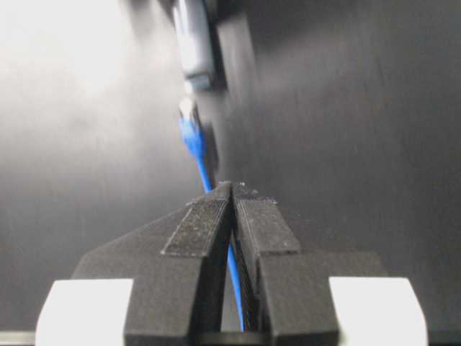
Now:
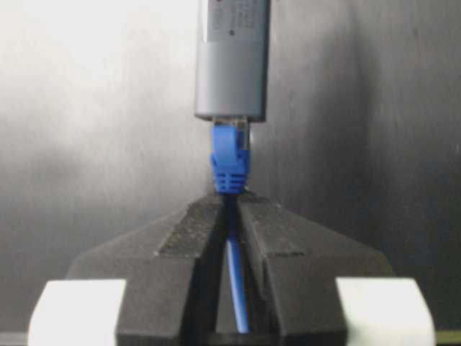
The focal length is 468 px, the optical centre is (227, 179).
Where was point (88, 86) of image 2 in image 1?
[96, 49]
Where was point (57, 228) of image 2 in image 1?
[89, 147]
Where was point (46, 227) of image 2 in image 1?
[81, 148]
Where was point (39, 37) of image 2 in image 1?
[56, 19]
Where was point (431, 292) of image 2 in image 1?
[335, 154]
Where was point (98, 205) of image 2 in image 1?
[114, 129]
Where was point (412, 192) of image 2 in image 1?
[320, 93]
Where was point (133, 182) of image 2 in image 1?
[136, 111]
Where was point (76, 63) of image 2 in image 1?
[86, 34]
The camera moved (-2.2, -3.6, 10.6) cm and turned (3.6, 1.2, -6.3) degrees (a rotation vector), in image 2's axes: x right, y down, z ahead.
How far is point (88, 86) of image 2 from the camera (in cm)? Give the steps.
In image 1: (96, 49)
Lens distortion: small
Without the rotation = (96, 49) rotated by (-3.6, -1.2, 6.3) degrees = (101, 66)
Disparity in y = 66 − 86 = -20 px
Pixels from centre = 66 − 179 = -113 px
Depth = (focal length × move down − pixels from centre × move ahead) ÷ disparity = (468 × (-3.6) − (-113) × 10.6) ÷ (-20) = (-1684.8 − (-1197.8)) ÷ (-20) = -487 ÷ (-20) = 24.4 cm
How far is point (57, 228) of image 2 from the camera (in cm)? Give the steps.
In image 1: (89, 147)
Lens distortion: small
Without the rotation = (89, 147) rotated by (-3.6, -1.2, 6.3) degrees = (82, 161)
Disparity in y = 161 − 228 = -67 px
Pixels from centre = 161 − 179 = -18 px
Depth = (focal length × move down − pixels from centre × move ahead) ÷ disparity = (468 × (-3.6) − (-18) × 10.6) ÷ (-67) = (-1684.8 − (-190.8)) ÷ (-67) = -1494 ÷ (-67) = 22.3 cm
